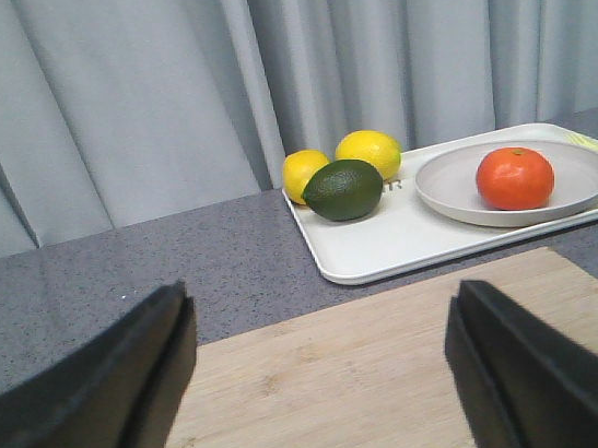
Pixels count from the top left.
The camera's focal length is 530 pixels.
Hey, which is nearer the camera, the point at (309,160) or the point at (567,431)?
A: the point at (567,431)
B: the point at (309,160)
A

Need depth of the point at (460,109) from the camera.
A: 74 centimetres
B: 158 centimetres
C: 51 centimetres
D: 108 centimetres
A

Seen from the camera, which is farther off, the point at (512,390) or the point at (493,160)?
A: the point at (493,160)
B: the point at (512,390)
A

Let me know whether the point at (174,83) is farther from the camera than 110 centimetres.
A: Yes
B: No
B

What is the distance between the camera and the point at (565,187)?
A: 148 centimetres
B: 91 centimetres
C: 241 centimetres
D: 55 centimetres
D

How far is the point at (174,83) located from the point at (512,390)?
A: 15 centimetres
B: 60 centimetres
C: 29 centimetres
B

